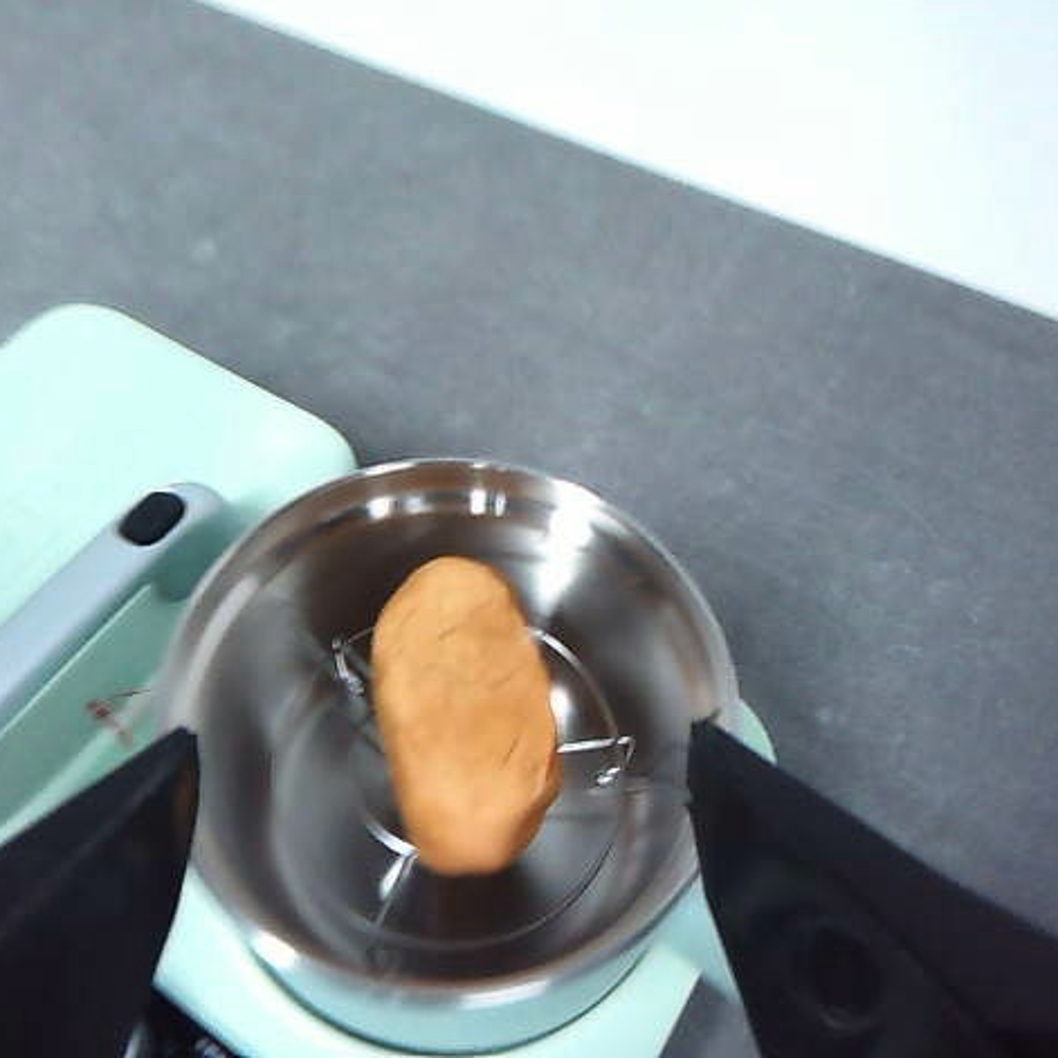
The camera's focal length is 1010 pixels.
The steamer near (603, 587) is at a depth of 30 cm.
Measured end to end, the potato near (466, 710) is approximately 9 cm.
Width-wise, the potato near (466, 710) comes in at 5 cm.
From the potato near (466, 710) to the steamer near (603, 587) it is 6 cm.
